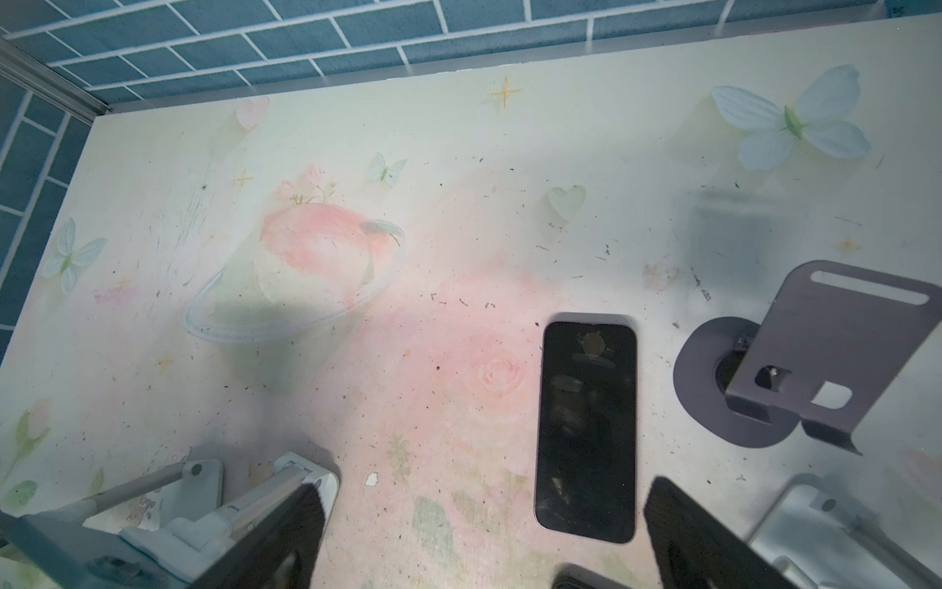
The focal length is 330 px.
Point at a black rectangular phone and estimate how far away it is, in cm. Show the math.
Position in the image: (587, 444)
Edges: (538, 431), (635, 432)
Size in pixels = √((635 − 538)² + (432 − 431)²) = 97 px
Physical size ≈ 7.0 cm
Distance = focal length × physical size / size in pixels = 330 × 7.0 / 97 = 23.8 cm
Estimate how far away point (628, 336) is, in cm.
25.6
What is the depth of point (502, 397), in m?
0.280
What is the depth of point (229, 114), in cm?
44.6
